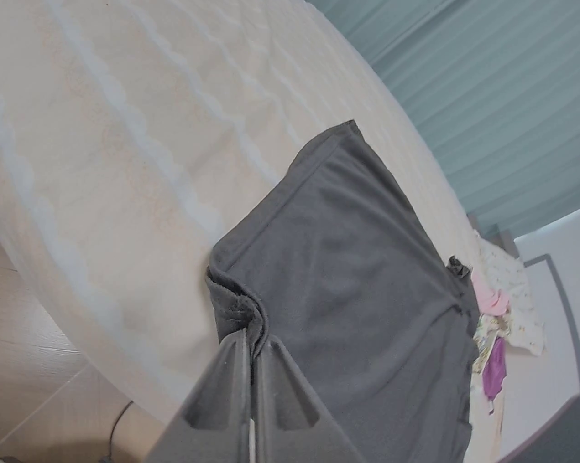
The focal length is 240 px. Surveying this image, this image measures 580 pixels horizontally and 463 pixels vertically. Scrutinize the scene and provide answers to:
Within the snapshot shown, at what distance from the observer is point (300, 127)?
257mm

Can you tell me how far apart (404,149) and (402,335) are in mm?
556

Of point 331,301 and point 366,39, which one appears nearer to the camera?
point 331,301

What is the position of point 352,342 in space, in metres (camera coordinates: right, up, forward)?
(0.053, -0.090, 0.184)

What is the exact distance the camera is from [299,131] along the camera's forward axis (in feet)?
0.830

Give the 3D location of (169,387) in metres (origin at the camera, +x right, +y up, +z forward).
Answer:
(-0.058, -0.081, 0.099)

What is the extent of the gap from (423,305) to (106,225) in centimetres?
38.2

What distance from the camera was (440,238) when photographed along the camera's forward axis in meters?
0.554

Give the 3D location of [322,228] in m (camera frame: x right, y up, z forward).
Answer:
(0.028, 0.002, 0.205)

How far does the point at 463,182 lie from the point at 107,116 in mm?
1957

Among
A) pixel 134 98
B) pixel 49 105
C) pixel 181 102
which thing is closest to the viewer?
pixel 49 105

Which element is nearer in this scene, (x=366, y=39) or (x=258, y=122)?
(x=258, y=122)

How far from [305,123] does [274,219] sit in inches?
6.21

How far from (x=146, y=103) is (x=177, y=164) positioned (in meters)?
0.054

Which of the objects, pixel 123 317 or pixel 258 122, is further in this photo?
pixel 258 122

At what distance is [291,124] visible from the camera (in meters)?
0.246

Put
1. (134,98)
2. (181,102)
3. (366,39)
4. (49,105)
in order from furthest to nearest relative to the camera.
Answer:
(366,39)
(181,102)
(134,98)
(49,105)

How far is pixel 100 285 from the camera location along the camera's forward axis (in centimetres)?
8.8

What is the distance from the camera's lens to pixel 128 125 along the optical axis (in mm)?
117

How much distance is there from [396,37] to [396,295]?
5.259 feet

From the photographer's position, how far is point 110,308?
0.291 ft

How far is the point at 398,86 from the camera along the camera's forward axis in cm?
133.5

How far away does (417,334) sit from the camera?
27.1 cm
